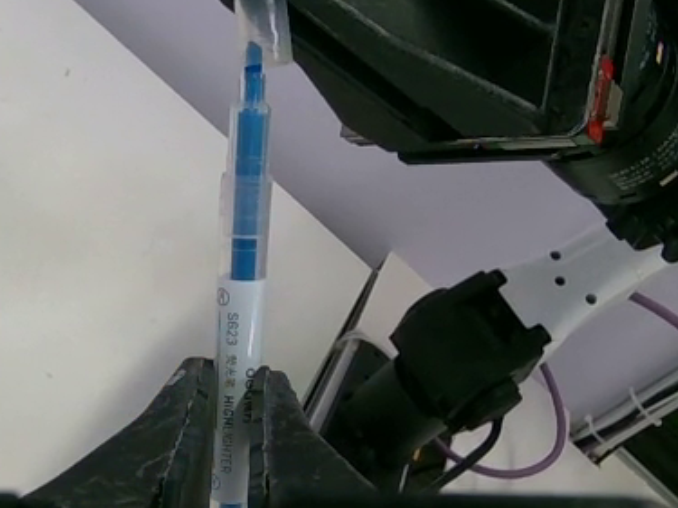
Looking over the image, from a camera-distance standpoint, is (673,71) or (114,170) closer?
(673,71)

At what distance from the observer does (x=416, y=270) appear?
789 millimetres

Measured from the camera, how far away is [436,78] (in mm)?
156

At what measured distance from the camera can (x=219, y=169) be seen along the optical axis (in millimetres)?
678

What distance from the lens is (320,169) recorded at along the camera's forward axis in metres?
0.771

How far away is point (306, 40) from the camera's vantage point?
14.6 centimetres

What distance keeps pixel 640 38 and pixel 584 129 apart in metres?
0.037

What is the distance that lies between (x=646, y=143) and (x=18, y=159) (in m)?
0.410

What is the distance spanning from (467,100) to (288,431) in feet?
0.300

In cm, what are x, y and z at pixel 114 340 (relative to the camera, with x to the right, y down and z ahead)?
(-14.1, 5.4, 43.2)

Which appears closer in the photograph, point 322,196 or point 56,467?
point 56,467

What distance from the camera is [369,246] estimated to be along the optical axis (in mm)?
791

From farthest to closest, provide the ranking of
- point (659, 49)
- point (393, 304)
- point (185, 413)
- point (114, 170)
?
point (393, 304) > point (114, 170) > point (659, 49) > point (185, 413)

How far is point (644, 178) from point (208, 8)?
574mm

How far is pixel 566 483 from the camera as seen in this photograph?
70.4 cm

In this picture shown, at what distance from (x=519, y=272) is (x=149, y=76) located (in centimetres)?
43.7

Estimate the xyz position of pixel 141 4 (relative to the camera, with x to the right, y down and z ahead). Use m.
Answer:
(-0.209, -0.263, 0.749)

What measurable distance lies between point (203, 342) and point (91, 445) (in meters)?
0.133

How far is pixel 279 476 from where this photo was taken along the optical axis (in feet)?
0.279

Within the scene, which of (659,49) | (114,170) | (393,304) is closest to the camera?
(659,49)

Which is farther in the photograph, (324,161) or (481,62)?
(324,161)

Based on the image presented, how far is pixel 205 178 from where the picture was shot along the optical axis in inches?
25.51

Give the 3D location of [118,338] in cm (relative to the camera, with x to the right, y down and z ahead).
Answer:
(-14.0, 5.4, 43.5)
